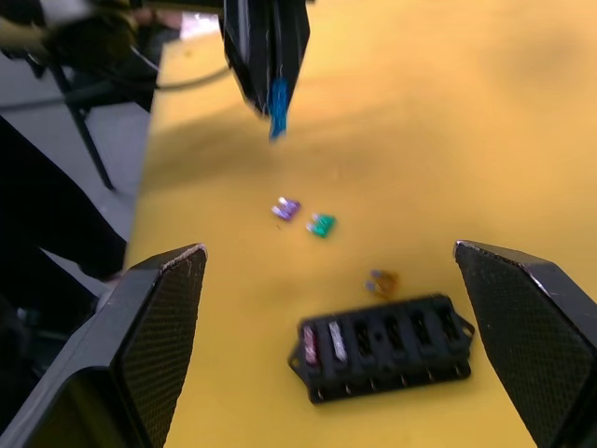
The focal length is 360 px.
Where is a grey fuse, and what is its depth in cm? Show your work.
Pixel: (338, 343)
Edge pixels: (333, 321), (342, 361)
Apparent span = sqrt((342 - 333)^2 + (361 - 321)^2) = 41 px
True span ≈ 2.2 cm
Distance = focal length * true span / apparent span = 360 * 2.2 / 41 = 19.3 cm
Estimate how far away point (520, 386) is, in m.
0.07
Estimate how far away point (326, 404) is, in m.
0.21
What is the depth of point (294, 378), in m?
0.22
